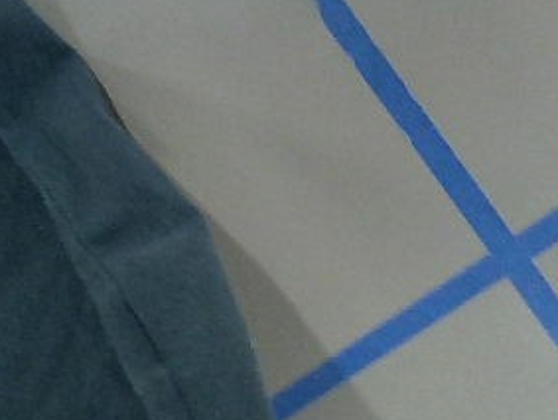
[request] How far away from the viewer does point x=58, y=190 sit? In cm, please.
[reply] Roughly 29.5 centimetres.
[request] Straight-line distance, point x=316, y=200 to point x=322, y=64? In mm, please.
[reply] I'd say 47 millimetres.
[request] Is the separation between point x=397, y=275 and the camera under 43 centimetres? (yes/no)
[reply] Yes.
